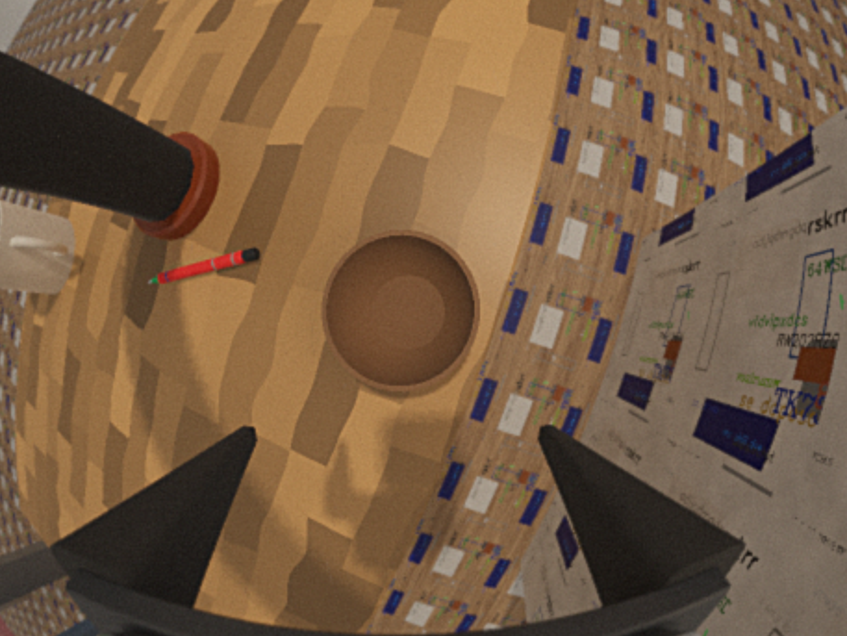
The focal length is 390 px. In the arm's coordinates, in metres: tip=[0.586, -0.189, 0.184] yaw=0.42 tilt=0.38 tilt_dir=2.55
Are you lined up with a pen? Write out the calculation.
Pen: at (208, 266)
Where the gripper would land: (441, 381)
Offset right in the image ≈ -0.164 m
Offset up in the image ≈ 0.077 m
Image right, in the arm's axes = (cos(yaw), sin(yaw)) = (cos(0.42), sin(0.42)) = (0.913, 0.408)
Image up, in the arm's axes = (-sin(yaw), cos(yaw)) = (-0.408, 0.913)
Move = offset right × image right + offset up × image up = -0.164 × (0.913, 0.408) + 0.077 × (-0.408, 0.913) = (-0.181, 0.003) m
Goal = tip + move = (0.586, -0.189) + (-0.181, 0.003) = (0.405, -0.186) m
Distance to move = √((-0.181)² + 0.003²) = 0.181 m
Lined up (within 0.02 m)? 0.181 ≥ 0.02, so no
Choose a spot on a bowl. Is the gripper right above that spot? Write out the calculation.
Bowl: at (401, 310)
Where the gripper would land: (441, 381)
Offset right in the image ≈ -0.024 m
Offset up in the image ≈ 0.042 m
Image right, in the arm's axes = (cos(yaw), sin(yaw)) = (cos(0.42), sin(0.42)) = (0.913, 0.408)
Image up, in the arm's axes = (-sin(yaw), cos(yaw)) = (-0.408, 0.913)
Move = offset right × image right + offset up × image up = -0.024 × (0.913, 0.408) + 0.042 × (-0.408, 0.913) = (-0.039, 0.029) m
Goal = tip + move = (0.586, -0.189) + (-0.039, 0.029) = (0.547, -0.160) m
Distance to move = √((-0.039)² + 0.029²) = 0.049 m
Lined up (within 0.02 m)? 0.049 ≥ 0.02, so no
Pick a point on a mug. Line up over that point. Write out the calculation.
Mug: at (23, 260)
Where the gripper would land: (441, 381)
Offset right in the image ≈ -0.380 m
Offset up in the image ≈ 0.090 m
Image right, in the arm's axes = (cos(yaw), sin(yaw)) = (cos(0.42), sin(0.42)) = (0.913, 0.408)
Image up, in the arm's axes = (-sin(yaw), cos(yaw)) = (-0.408, 0.913)
Move = offset right × image right + offset up × image up = -0.380 × (0.913, 0.408) + 0.090 × (-0.408, 0.913) = (-0.384, -0.073) m
Goal = tip + move = (0.586, -0.189) + (-0.384, -0.073) = (0.202, -0.262) m
Distance to move = √((-0.384)² + (-0.073)²) = 0.391 m
Lined up before moving (within 0.02 m)? 0.391 ≥ 0.02, so no
